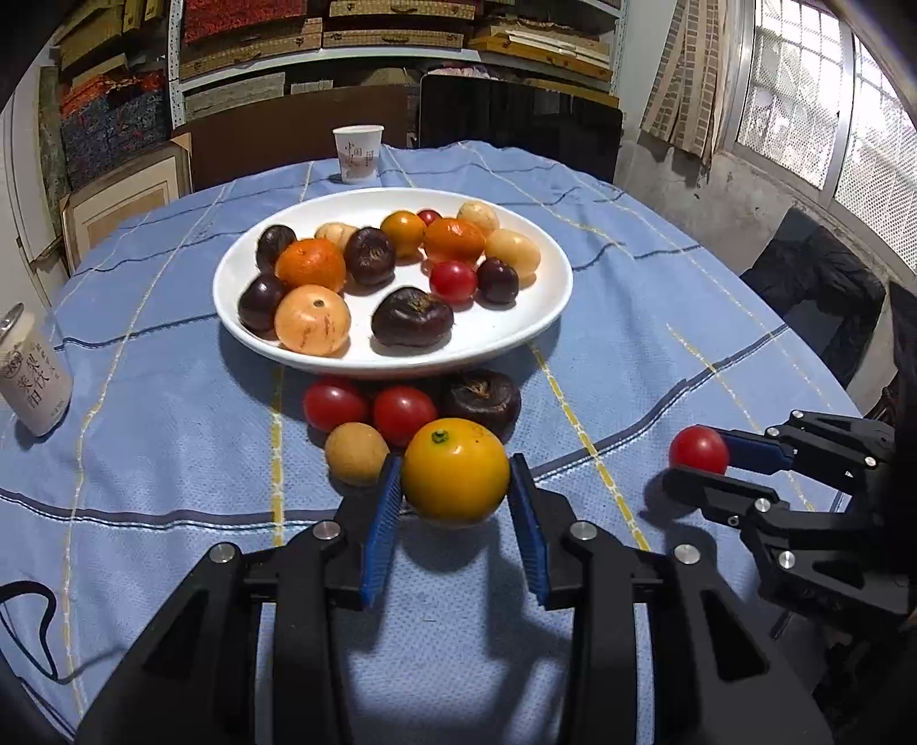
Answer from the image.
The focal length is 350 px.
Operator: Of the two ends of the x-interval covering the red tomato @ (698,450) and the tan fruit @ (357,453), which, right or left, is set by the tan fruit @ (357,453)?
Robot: left
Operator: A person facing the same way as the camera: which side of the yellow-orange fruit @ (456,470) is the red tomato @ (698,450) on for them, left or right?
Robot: right
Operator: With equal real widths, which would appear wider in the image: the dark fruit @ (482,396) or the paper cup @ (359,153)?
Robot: the dark fruit
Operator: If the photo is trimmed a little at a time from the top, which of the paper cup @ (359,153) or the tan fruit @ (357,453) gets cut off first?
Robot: the paper cup
